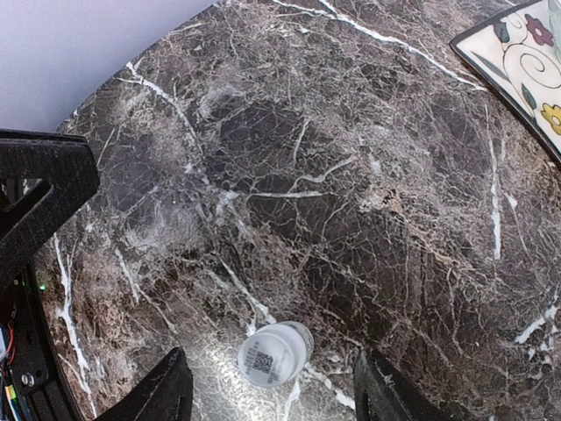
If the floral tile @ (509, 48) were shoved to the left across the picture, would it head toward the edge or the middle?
the middle
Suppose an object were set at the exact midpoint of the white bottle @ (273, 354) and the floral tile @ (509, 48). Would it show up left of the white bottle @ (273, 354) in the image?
no
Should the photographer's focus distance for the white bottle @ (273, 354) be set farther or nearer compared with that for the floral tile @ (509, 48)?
nearer
